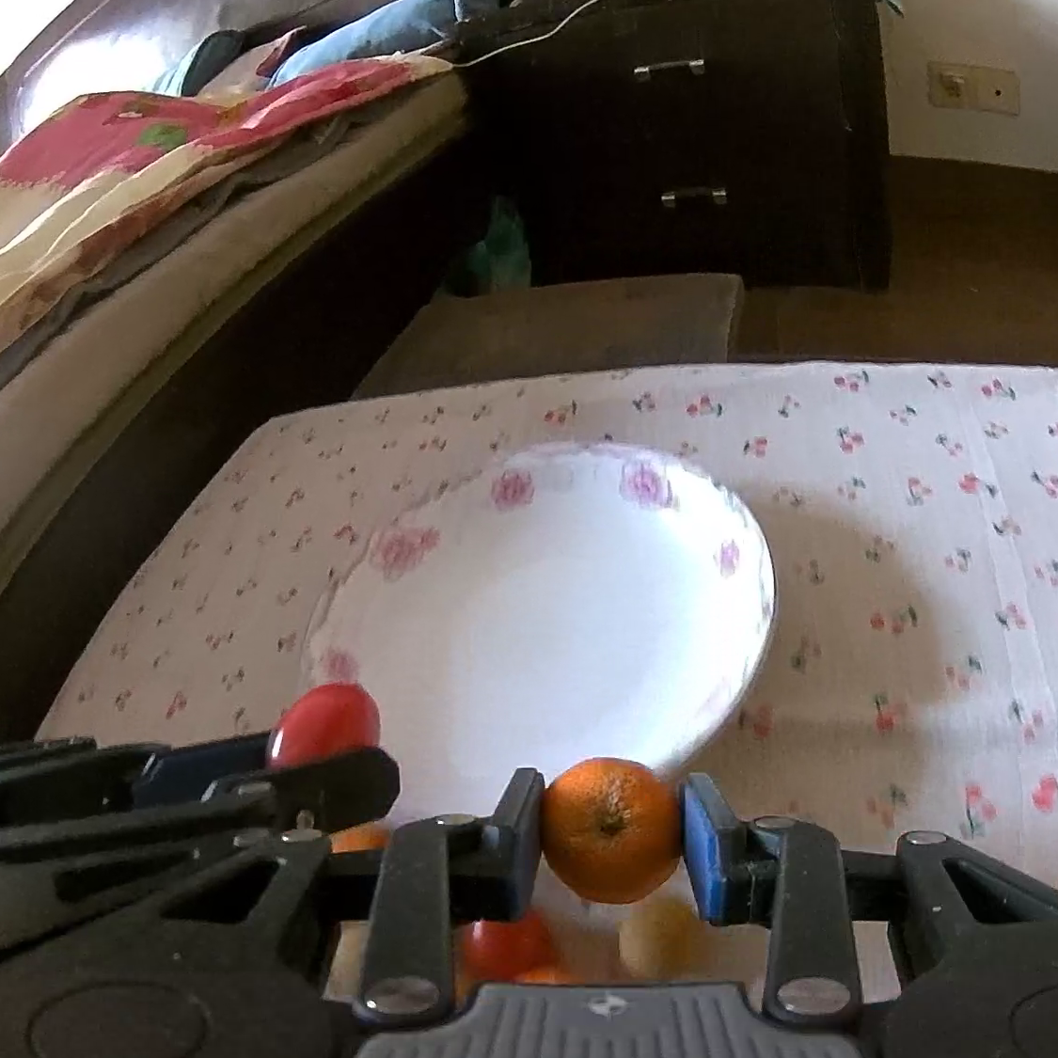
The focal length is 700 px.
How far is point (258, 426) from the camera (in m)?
0.532
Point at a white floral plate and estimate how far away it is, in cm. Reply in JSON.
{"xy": [581, 602], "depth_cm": 29.0}
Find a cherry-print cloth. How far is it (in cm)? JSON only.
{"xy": [1004, 661], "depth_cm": 23.3}
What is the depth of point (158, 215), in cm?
40.9
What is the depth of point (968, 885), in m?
0.077
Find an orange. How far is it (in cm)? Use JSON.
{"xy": [612, 823], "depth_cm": 13.0}
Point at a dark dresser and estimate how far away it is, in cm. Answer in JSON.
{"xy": [702, 122], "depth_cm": 76.4}
